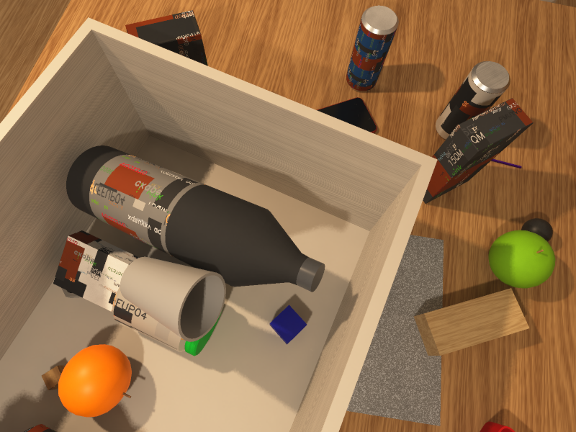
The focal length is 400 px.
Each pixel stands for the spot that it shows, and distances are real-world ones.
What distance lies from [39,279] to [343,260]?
410 millimetres

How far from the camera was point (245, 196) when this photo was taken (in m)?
0.601

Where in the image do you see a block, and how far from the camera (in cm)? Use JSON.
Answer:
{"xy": [471, 322], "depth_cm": 51.3}

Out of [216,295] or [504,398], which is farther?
[504,398]

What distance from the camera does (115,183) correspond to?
0.433m

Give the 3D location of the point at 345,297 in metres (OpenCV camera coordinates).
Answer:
(0.077, 0.109, 0.534)

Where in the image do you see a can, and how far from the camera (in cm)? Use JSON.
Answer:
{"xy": [371, 47], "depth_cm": 57.7}

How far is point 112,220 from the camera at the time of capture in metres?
0.445

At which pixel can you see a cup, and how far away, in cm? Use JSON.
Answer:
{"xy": [170, 294], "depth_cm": 35.5}

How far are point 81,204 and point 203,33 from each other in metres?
0.405

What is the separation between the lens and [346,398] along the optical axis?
0.313 metres

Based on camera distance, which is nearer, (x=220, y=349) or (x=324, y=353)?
(x=324, y=353)

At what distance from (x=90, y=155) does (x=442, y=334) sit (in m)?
0.485

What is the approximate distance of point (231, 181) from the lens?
0.608 meters

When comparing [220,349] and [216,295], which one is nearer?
[216,295]

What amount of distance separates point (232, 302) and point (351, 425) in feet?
0.722

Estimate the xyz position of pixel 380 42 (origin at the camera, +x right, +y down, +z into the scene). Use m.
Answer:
(0.132, -0.249, 0.566)

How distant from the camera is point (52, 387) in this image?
0.485 m

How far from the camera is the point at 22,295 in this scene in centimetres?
50.0

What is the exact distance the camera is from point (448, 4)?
750mm
